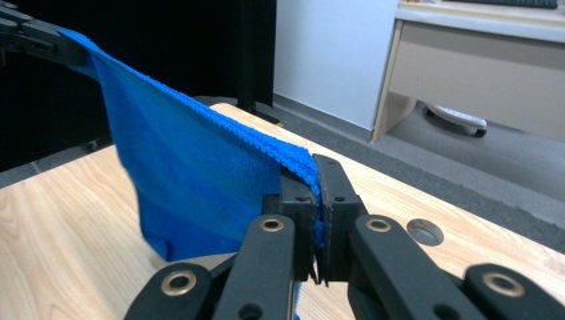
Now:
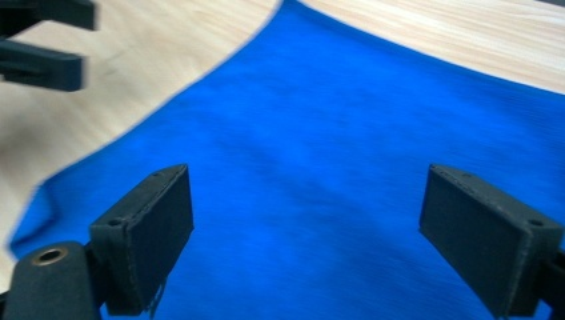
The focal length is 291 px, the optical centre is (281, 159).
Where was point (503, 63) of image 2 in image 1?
hidden
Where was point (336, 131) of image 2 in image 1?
hidden
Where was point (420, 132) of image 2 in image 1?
hidden
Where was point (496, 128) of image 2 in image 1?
hidden
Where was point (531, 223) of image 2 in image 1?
on the gripper
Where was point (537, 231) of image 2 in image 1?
on the gripper
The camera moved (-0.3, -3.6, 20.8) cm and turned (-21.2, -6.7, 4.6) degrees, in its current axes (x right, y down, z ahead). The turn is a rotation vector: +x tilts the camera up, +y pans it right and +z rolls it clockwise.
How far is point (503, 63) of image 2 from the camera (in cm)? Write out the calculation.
Match in image 1: hidden, so can't triangulate
Depth ~ 22.5 cm
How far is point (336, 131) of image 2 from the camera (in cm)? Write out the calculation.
Match in image 1: hidden, so can't triangulate
Depth ~ 20.7 cm
